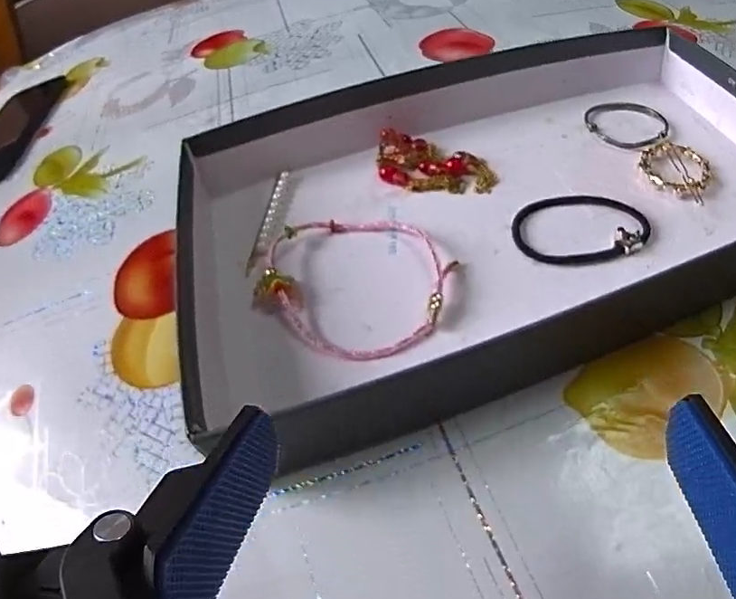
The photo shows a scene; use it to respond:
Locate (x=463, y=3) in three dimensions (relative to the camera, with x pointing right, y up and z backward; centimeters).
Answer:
(7.3, 25.2, -42.2)

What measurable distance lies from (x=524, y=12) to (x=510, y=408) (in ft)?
1.140

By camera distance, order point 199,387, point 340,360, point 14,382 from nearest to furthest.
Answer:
point 199,387 < point 340,360 < point 14,382

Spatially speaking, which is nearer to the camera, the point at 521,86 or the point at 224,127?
the point at 224,127

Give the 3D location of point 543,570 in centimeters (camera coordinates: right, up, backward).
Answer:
(5.0, -8.4, -15.1)

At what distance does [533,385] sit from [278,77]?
295 millimetres

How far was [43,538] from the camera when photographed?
18.4 cm

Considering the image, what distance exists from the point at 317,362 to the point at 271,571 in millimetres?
81

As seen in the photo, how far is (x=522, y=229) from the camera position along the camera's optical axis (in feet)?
0.780

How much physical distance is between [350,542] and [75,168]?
1.055 ft

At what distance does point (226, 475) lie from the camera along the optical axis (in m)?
0.096

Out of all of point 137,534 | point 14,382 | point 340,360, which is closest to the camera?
point 137,534

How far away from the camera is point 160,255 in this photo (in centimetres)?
27.5

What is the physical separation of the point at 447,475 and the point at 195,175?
190 millimetres

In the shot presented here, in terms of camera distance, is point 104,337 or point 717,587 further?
point 104,337

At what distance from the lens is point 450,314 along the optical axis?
0.216 meters

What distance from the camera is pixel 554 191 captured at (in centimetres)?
24.9

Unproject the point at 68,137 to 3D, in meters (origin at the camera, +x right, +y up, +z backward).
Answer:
(-0.247, 0.122, -0.389)

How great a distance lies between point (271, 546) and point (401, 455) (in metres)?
0.055

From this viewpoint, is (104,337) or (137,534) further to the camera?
(104,337)

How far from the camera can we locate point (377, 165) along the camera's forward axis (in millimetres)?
272

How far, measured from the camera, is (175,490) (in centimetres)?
8.9

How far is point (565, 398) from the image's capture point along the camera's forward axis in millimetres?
187
